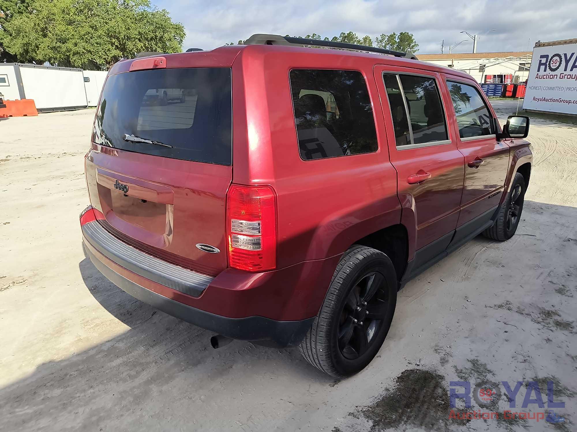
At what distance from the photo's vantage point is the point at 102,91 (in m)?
2.82

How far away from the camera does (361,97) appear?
7.89 ft

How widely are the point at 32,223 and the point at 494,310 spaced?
5.41 m

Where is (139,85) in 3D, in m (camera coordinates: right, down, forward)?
(-0.93, -0.82, 2.45)

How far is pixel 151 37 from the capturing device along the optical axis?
37500 mm

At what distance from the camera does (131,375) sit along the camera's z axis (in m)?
2.51

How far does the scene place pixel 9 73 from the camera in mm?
22859

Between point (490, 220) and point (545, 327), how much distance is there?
4.82ft

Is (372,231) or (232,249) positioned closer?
(232,249)

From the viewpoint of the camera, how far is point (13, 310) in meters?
3.22

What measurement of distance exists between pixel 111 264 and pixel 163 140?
0.86 meters

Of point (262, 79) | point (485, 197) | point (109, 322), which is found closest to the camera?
point (262, 79)

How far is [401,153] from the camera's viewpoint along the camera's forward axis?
8.61 feet

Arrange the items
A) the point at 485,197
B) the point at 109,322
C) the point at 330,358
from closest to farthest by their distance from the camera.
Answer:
1. the point at 330,358
2. the point at 109,322
3. the point at 485,197

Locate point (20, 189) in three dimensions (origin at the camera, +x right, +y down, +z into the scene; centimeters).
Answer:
(-461, -45, 679)

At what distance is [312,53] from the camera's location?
2.19 metres

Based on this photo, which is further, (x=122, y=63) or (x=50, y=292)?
(x=50, y=292)

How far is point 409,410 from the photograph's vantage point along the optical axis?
2264 millimetres

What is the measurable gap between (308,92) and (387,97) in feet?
2.36

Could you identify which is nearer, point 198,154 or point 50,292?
point 198,154

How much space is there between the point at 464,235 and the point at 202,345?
101 inches

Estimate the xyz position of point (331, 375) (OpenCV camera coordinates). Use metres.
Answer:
(0.27, 0.99, 2.43)

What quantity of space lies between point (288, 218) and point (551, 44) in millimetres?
23710
